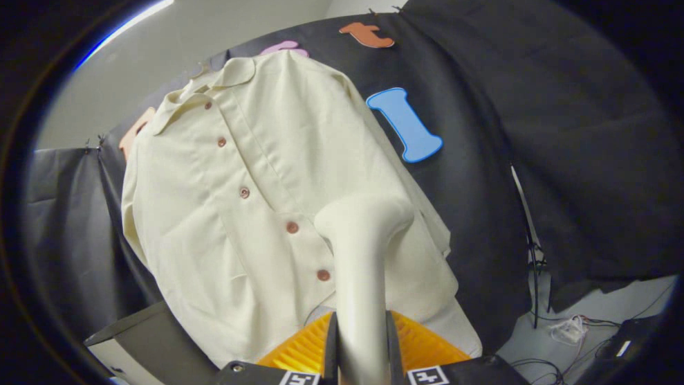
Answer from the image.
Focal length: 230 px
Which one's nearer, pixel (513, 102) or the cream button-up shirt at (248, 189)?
The cream button-up shirt at (248, 189).
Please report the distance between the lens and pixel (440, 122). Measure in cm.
~67.6 centimetres.
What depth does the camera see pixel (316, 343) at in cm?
~9.2 centimetres.
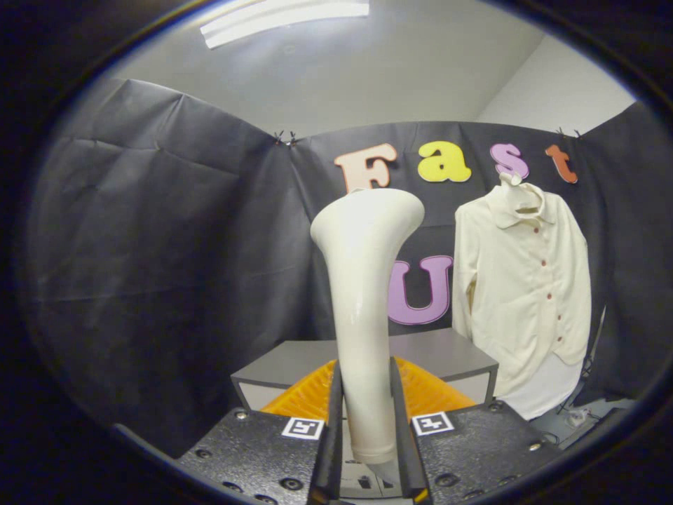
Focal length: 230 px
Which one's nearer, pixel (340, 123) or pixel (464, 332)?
Pixel (464, 332).
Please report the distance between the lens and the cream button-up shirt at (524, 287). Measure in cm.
~40.6 centimetres.
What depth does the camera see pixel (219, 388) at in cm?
~47.2 centimetres.
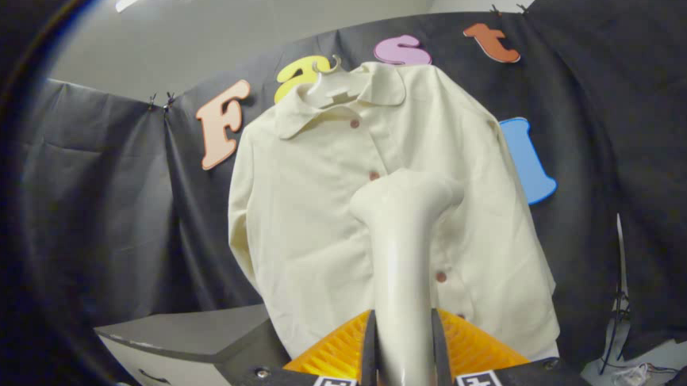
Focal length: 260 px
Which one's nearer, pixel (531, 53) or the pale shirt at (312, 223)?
The pale shirt at (312, 223).
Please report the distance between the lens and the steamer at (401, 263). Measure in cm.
~13.6 centimetres.
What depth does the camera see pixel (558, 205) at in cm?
~57.2 centimetres.
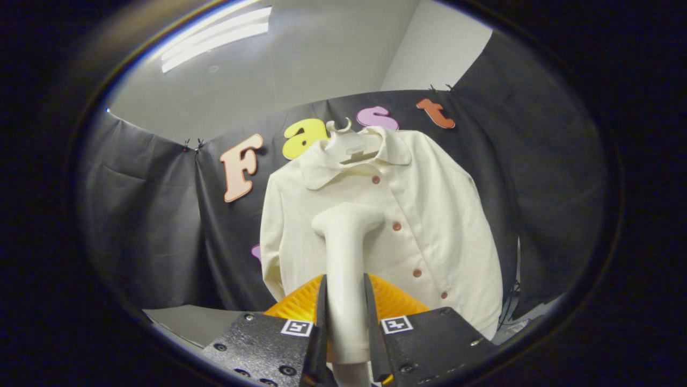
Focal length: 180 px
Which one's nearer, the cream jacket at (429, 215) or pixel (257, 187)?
The cream jacket at (429, 215).
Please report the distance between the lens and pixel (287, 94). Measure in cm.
~173.2 centimetres.
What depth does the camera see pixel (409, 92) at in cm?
~89.7 centimetres.
